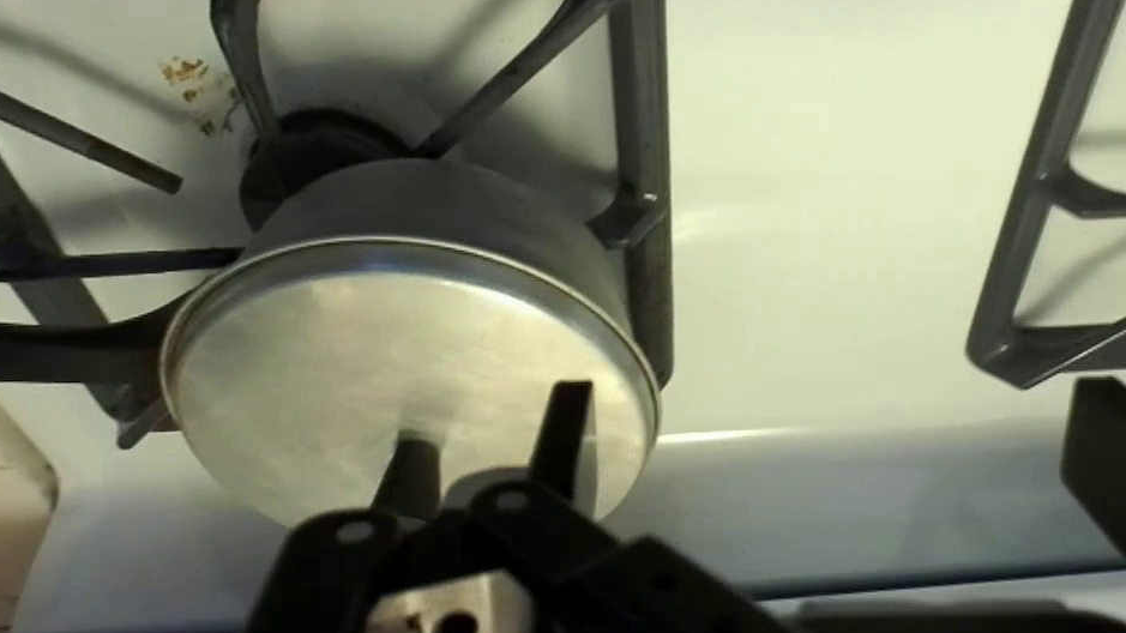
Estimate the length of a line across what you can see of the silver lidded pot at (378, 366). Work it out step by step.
Actual size ~ 14.6 cm
Edge pixels: (162, 347), (632, 335)
Size in the image = sqrt((632 - 162)**2 + (347 - 335)**2) = 470 px
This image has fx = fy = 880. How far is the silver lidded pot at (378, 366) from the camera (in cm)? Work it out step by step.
Distance from the camera = focal length * actual size / size in the image = 880 * 14.6 / 470 = 27.3 cm
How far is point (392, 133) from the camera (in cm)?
34.6
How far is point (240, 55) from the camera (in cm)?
27.0
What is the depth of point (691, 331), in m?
0.407
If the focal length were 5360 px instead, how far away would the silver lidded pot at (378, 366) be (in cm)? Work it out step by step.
Distance from the camera = focal length * actual size / size in the image = 5360 * 14.6 / 470 = 166.5 cm
